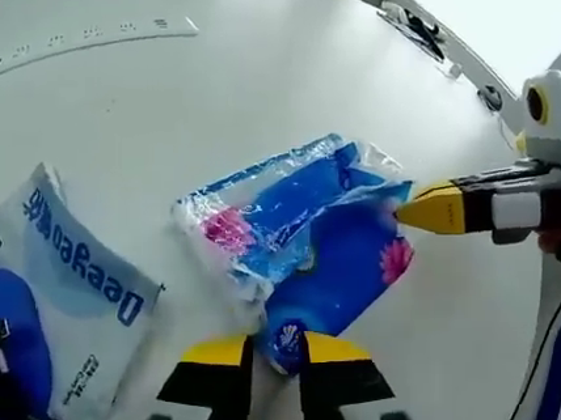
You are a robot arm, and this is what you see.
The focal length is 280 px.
- Camera-to-point (476, 380) range? Give it in centimetres. Format: JSON
- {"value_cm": 16.6}
- distance camera the white table @ (241, 98)
Give it in centimetres. Format: JSON
- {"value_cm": 22.0}
- In terms of distance to the camera, which is greater: the white power strip @ (71, 39) or point (421, 130)? Format: JSON
- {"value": "point (421, 130)"}
- I need to know: is point (431, 308) over 30 centimetres from the camera? Format: JSON
- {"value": false}
- Compared with point (420, 50), is point (239, 327) closer to the camera? Format: JSON
- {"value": true}
- I wonder if point (273, 211) is further away from the camera than point (219, 285). Format: JSON
- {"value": true}
